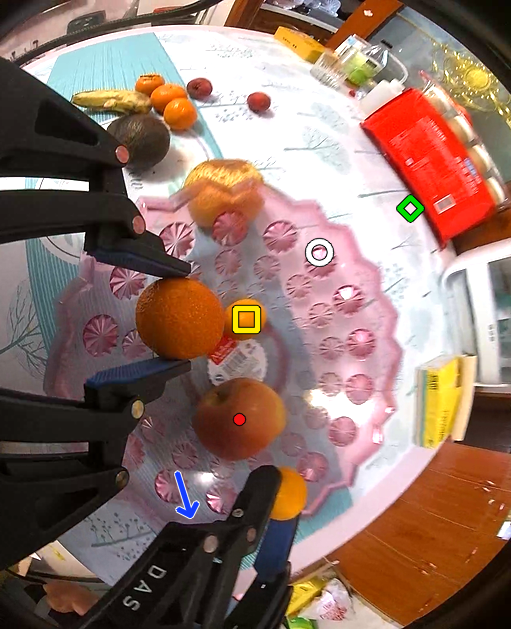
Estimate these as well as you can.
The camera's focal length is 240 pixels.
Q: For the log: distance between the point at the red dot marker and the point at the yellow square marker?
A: Roughly 0.074 meters
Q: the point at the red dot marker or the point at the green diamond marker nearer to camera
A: The point at the red dot marker
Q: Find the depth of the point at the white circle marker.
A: Roughly 0.196 meters
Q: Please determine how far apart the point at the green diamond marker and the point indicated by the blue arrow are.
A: Roughly 0.531 meters
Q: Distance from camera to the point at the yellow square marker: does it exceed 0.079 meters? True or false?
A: True
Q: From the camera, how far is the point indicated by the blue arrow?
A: Roughly 0.129 meters
